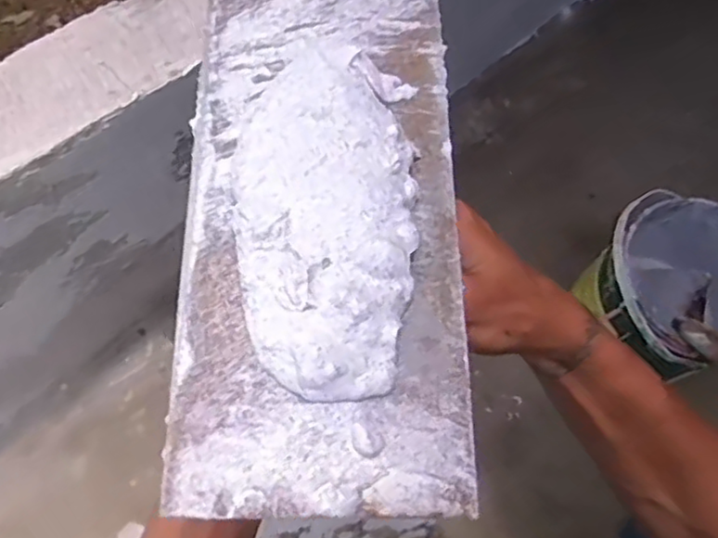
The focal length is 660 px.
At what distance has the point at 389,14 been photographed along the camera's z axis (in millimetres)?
312

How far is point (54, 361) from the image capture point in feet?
2.592

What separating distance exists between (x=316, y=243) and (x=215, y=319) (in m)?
0.048

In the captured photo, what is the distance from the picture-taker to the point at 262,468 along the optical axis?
0.230 metres

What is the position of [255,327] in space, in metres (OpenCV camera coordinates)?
(-0.038, 0.022, 0.241)

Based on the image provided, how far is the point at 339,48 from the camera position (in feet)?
0.948

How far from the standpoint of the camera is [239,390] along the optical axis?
0.782 feet

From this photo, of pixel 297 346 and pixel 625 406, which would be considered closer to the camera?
pixel 297 346

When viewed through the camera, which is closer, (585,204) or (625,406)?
(625,406)

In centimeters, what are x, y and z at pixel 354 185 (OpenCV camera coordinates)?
(-0.2, -3.2, 25.5)

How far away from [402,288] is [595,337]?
0.433 feet

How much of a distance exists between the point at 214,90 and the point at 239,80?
0.039ft

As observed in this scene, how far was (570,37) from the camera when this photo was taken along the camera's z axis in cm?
95.6

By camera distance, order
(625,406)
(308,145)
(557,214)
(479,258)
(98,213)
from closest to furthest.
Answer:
(308,145) → (479,258) → (625,406) → (98,213) → (557,214)

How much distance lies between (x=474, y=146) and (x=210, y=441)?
793 millimetres

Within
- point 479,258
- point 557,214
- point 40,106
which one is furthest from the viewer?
point 557,214

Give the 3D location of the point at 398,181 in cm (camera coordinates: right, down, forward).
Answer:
(1.6, -3.5, 26.6)

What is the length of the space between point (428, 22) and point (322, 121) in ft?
0.284

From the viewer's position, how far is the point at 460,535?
2.529ft

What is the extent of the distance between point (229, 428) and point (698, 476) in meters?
0.253

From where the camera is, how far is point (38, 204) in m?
0.525

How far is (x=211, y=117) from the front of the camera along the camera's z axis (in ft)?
0.920
